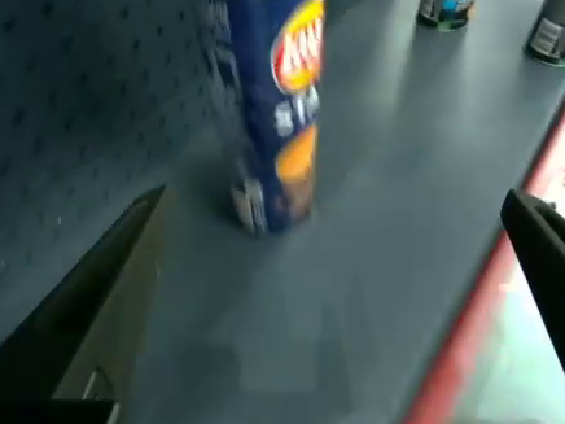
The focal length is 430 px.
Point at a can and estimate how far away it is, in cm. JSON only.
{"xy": [262, 14], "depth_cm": 20.0}
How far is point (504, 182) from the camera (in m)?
0.38
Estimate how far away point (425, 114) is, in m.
0.43
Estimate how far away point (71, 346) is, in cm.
7.2
